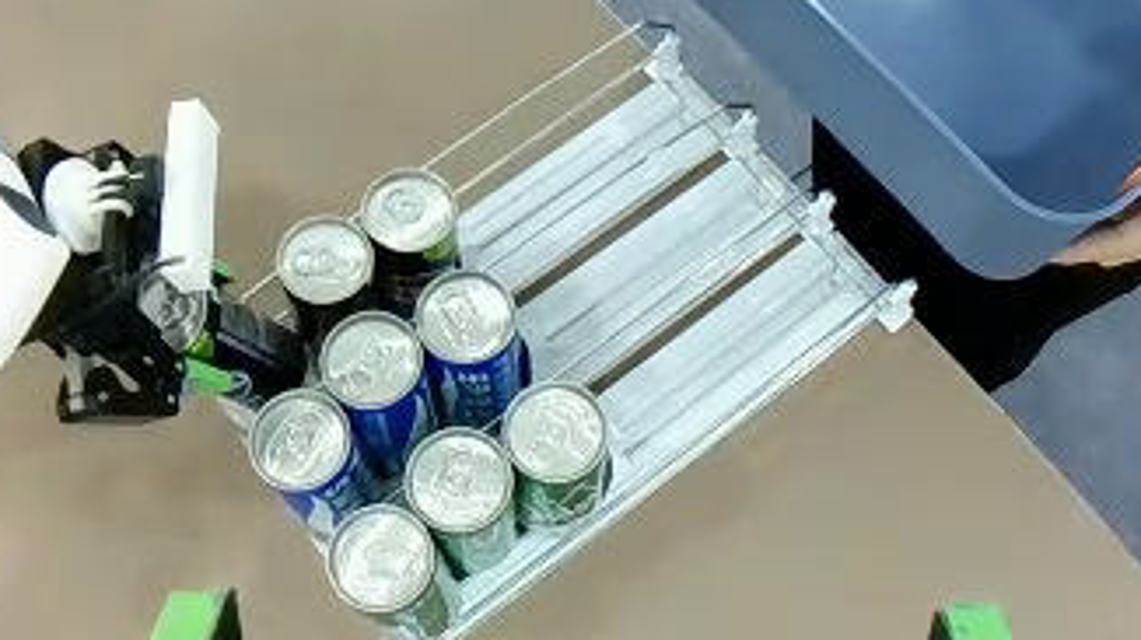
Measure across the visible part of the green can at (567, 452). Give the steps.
Actual size ≈ 4.7 cm
Endpoints: (511, 466), (606, 444)
Size in pixels = sqrt((606 - 511)^2 + (466 - 444)^2) = 98 px
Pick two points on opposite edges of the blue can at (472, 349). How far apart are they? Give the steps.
Actual size ≈ 4.5 cm
Endpoints: (432, 361), (519, 337)
Size in pixels = sqrt((519 - 432)^2 + (361 - 337)^2) = 90 px
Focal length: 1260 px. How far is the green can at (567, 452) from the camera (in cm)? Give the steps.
Depth = focal length * actual size / size in pixels = 1260 * 4.7 / 98 = 60.4 cm
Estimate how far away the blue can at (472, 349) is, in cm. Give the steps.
Depth = focal length * actual size / size in pixels = 1260 * 4.5 / 90 = 63.0 cm
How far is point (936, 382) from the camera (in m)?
0.760
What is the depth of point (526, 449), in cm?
60.2
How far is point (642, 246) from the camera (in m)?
0.793
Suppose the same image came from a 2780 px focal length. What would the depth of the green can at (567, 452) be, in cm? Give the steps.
Depth = focal length * actual size / size in pixels = 2780 * 4.7 / 98 = 133.3 cm
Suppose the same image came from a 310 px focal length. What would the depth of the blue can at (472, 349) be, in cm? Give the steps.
Depth = focal length * actual size / size in pixels = 310 * 4.5 / 90 = 15.5 cm
